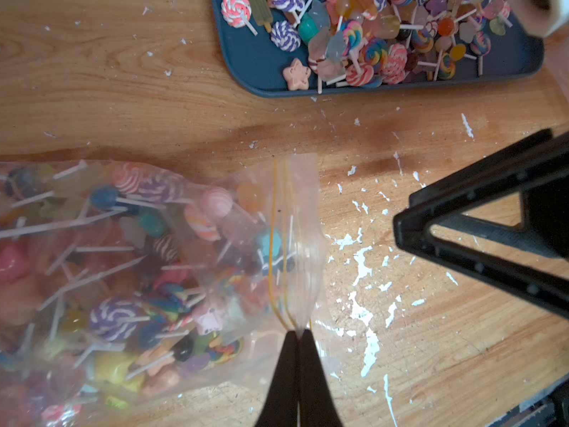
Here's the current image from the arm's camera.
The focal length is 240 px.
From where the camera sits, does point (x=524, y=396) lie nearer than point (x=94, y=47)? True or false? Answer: False.
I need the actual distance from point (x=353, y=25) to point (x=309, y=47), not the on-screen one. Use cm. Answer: 3.9
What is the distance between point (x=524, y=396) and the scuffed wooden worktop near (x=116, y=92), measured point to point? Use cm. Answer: 48.6
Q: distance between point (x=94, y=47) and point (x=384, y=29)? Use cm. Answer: 22.5
